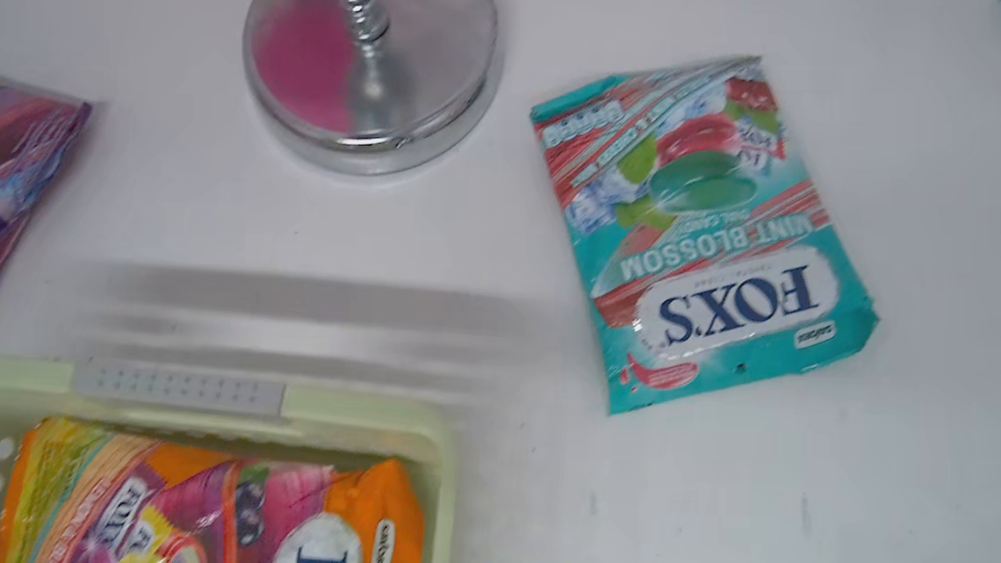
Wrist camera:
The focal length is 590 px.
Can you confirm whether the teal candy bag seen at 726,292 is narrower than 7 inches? Yes
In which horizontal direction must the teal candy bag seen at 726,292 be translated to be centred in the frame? Left
